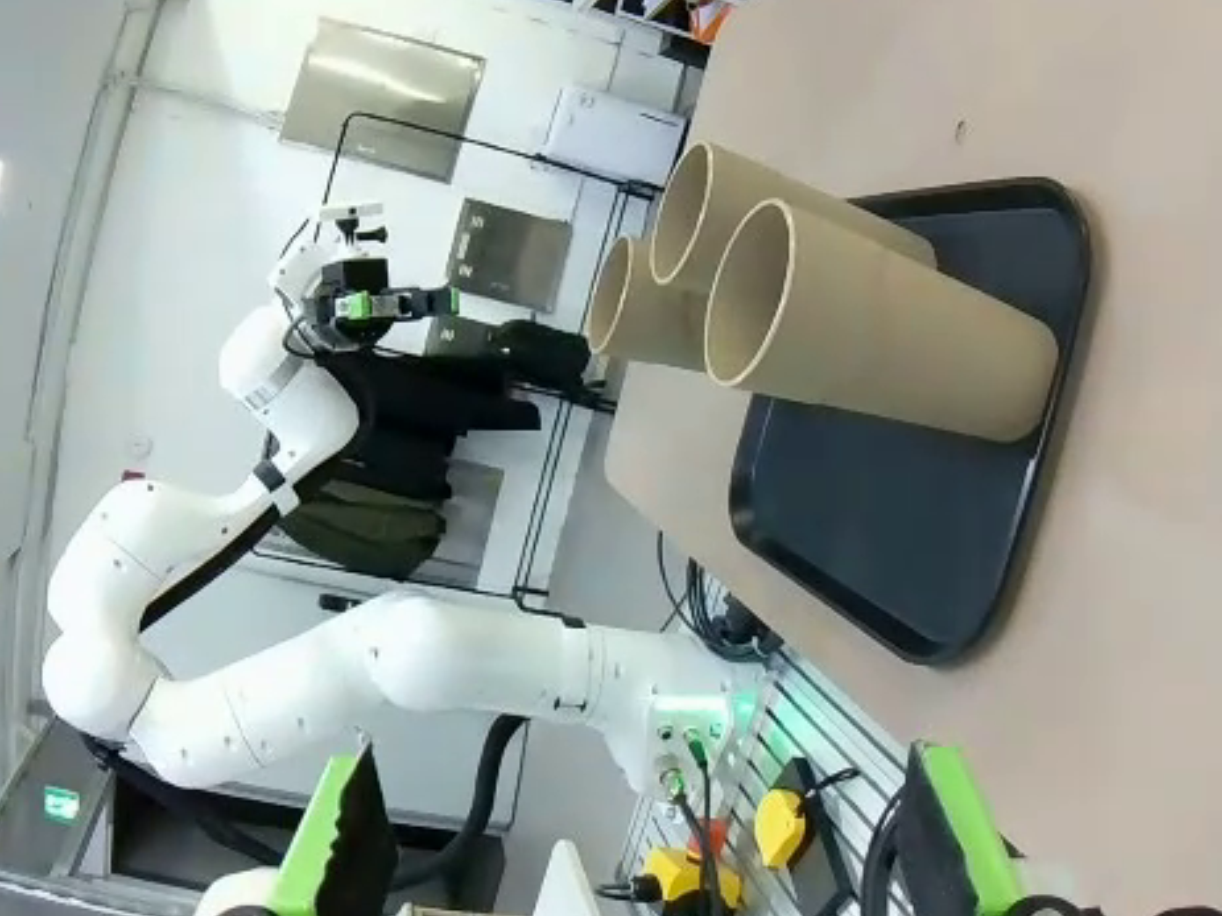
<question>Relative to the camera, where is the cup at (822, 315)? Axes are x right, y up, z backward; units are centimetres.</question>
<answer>8.4, 7.3, -38.2</answer>
